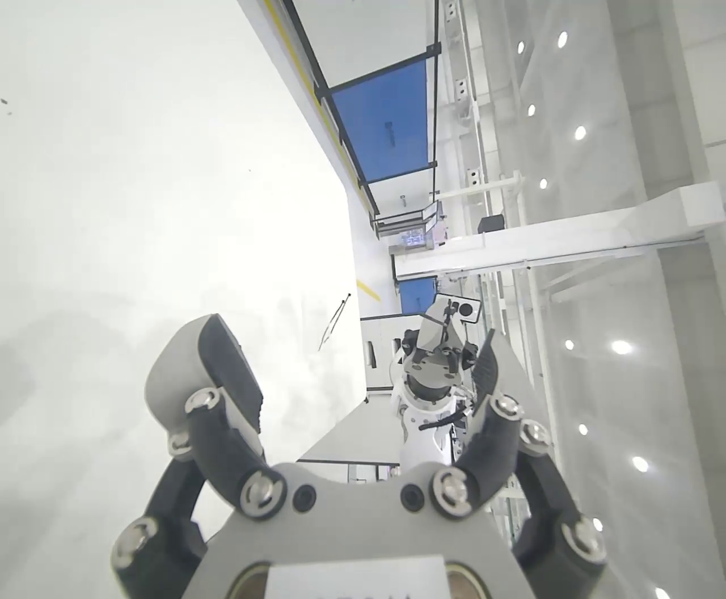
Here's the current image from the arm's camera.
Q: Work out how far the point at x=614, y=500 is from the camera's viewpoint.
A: 2.79 m
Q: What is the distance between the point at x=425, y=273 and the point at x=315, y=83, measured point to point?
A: 2.11 m
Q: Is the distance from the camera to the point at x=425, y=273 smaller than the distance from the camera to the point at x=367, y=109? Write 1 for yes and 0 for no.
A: 0
